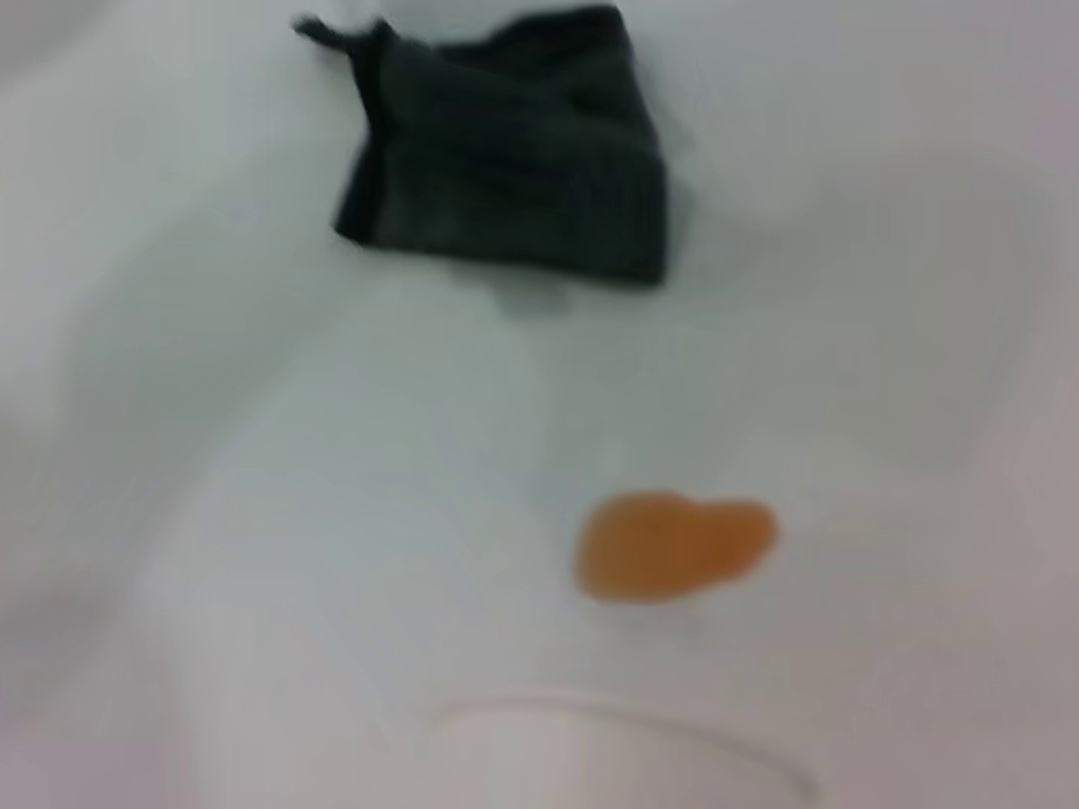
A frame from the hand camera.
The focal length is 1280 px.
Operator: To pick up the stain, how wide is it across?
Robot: 1.0 inches
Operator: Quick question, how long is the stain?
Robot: 1.8 inches
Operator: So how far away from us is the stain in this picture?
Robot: 12.4 inches
